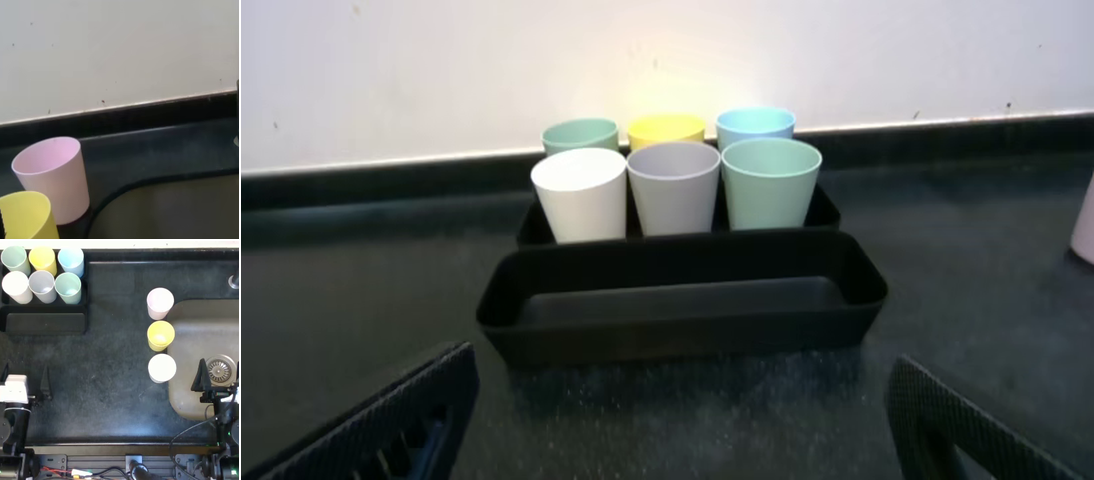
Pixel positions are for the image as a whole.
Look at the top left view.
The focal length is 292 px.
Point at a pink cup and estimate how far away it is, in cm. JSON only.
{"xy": [51, 178], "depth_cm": 30.0}
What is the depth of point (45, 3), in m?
0.448
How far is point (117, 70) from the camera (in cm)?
49.0
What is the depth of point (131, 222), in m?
0.370
